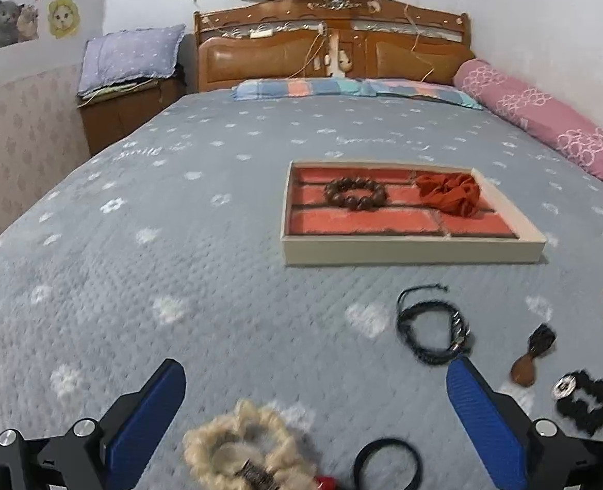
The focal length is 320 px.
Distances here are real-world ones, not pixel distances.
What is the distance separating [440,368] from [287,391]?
124 mm

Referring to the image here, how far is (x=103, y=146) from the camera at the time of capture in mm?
1658

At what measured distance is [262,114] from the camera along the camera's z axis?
1.061 m

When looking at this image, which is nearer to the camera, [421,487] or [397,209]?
[421,487]

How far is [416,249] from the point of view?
0.325 m

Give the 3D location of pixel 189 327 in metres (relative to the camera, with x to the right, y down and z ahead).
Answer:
(-0.101, 0.072, 0.267)

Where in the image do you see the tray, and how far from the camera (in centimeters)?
(412, 254), 32.8 centimeters

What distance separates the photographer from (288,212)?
1.289 ft

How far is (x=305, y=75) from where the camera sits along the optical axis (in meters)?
1.692

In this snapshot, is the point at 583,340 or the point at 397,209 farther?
the point at 397,209

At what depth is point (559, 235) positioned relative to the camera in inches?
15.40

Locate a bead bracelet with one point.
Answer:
(356,192)

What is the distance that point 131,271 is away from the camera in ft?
1.086

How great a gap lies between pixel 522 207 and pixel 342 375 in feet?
1.521

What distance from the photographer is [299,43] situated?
5.368 ft

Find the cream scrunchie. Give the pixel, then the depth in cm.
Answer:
(253,470), 14.7 cm

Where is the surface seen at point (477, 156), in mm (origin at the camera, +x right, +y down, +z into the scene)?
(437, -231, 693)

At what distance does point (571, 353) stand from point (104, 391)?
42.8cm

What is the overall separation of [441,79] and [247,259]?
1909 millimetres

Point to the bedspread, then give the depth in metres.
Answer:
(160,254), 0.360 metres

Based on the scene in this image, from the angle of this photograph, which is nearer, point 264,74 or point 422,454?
point 422,454
